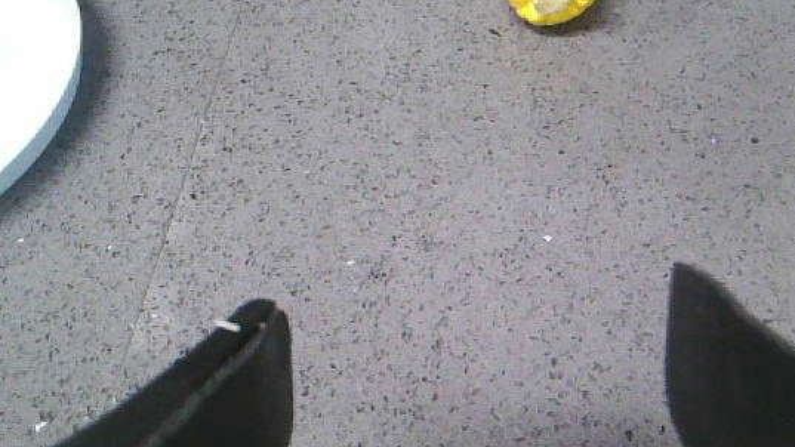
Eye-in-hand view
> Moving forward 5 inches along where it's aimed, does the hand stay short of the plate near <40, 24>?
Yep.
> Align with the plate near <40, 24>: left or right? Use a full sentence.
To grasp the plate near <40, 24>, the jaws have to slide left.
